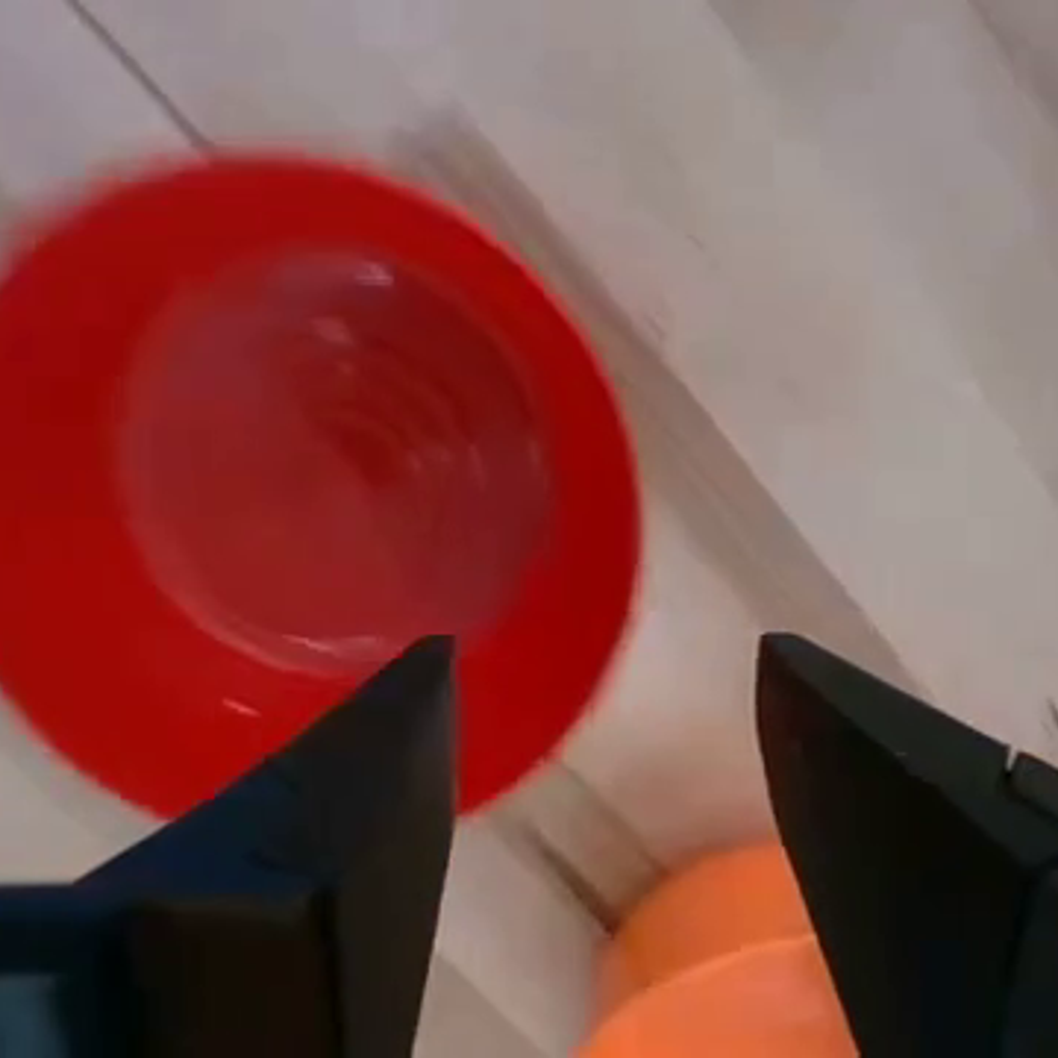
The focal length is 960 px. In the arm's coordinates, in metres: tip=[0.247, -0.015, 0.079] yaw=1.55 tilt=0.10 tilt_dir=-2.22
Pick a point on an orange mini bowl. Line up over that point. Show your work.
Orange mini bowl: at (697, 956)
Where the gripper would land: (629, 536)
Error right in the image ≈ 0.016 m
Error up in the image ≈ -0.085 m
Image right, in the arm's axes = (cos(yaw), sin(yaw)) = (cos(1.55), sin(1.55)) = (0.021, 1.000)
Image up, in the arm's axes = (-sin(yaw), cos(yaw)) = (-1.000, 0.021)
Move = error right · image right + error up · image up = 0.016 · (0.021, 1.000) + (-0.085) · (-1.000, 0.021) = (0.085, 0.014) m
Target = tip + move = (0.247, -0.015) + (0.085, 0.014) = (0.332, -0.001) m
Distance to move = √(0.085² + 0.014²) = 0.086 m
Lined up before moving (within 0.02 m)? 0.086 ≥ 0.02, so no
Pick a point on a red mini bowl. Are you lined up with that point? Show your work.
Red mini bowl: at (280, 468)
Where the gripper would land: (629, 536)
Error right in the image ≈ -0.071 m
Error up in the image ≈ 0.002 m
Image right, in the arm's axes = (cos(yaw), sin(yaw)) = (cos(1.55), sin(1.55)) = (0.021, 1.000)
Image up, in the arm's axes = (-sin(yaw), cos(yaw)) = (-1.000, 0.021)
Move = error right · image right + error up · image up = -0.071 · (0.021, 1.000) + 0.002 · (-1.000, 0.021) = (-0.003, -0.071) m
Target = tip + move = (0.247, -0.015) + (-0.003, -0.071) = (0.244, -0.086) m
Distance to move = √((-0.003)² + (-0.071)²) = 0.071 m
Lined up (within 0.02 m)? 0.071 ≥ 0.02, so no
